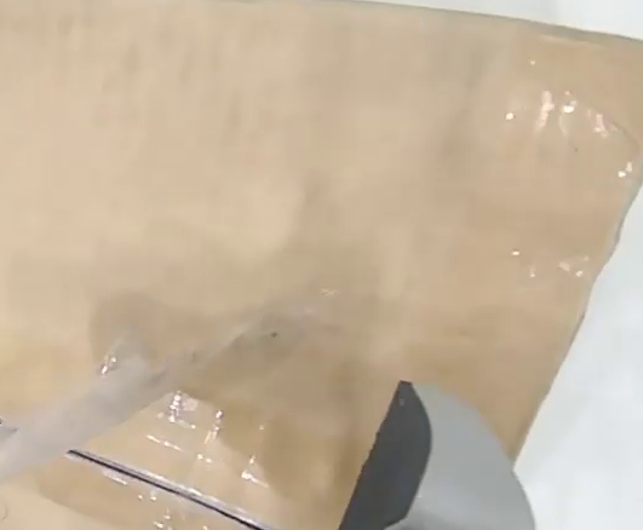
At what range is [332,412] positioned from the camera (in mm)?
152

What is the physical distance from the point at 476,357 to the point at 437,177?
0.135 ft

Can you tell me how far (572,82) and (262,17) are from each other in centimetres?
6.4

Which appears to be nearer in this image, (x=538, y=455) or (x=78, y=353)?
(x=78, y=353)

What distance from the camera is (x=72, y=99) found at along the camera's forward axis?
5.83 inches

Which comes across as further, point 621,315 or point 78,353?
point 621,315

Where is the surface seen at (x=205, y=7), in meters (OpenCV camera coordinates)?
(-0.026, -0.057, 0.141)

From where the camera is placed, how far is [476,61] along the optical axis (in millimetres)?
135

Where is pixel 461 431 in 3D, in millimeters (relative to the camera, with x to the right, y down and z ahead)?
(22, 27, 99)

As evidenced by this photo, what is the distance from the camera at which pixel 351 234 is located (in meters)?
0.144

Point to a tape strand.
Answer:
[70,424]

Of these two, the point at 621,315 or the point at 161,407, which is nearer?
the point at 161,407

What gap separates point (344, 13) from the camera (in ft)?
0.451

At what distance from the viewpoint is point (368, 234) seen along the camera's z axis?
0.471 feet

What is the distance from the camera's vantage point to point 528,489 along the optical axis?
344 millimetres

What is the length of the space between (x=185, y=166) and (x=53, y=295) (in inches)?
2.11

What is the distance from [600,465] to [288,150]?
27.5 cm

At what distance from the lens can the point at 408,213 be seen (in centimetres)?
14.2
